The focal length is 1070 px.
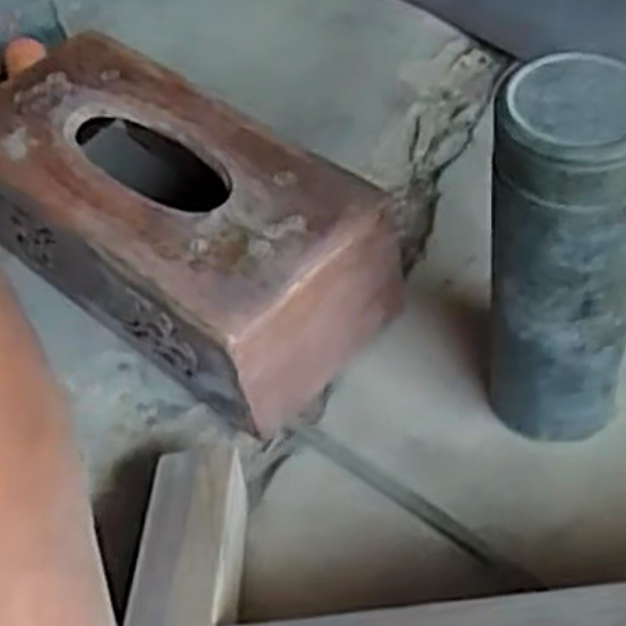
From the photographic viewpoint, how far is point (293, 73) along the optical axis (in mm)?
834

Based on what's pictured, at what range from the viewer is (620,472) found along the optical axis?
0.565 m

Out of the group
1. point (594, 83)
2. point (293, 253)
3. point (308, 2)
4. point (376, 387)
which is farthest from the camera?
point (308, 2)

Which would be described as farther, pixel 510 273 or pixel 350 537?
pixel 350 537

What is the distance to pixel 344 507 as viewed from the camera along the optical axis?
56.9 cm

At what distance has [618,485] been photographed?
56.1 centimetres

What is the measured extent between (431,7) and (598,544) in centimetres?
45.7

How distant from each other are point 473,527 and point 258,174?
220mm

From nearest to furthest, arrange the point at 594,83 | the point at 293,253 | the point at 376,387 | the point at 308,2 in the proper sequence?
the point at 594,83 < the point at 293,253 < the point at 376,387 < the point at 308,2

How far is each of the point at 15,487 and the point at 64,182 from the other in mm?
320

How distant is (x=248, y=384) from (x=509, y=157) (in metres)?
0.193

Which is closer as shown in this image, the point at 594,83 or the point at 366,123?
the point at 594,83

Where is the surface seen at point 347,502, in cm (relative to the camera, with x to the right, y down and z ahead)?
(1.8, 9.9, 57.0)

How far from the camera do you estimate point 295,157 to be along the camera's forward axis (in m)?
0.595

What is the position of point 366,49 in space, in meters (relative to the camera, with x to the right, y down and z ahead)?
(0.041, -0.206, 0.827)

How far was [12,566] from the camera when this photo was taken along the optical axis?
0.301m

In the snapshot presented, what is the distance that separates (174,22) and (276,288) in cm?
43.7

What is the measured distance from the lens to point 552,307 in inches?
19.05

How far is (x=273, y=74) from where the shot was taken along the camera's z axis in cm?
83.3

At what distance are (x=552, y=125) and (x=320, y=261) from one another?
0.560 feet

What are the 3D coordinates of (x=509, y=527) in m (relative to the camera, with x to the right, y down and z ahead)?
(0.100, 0.109, 0.551)

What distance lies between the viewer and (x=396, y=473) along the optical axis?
57.5 centimetres

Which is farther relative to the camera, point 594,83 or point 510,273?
point 510,273
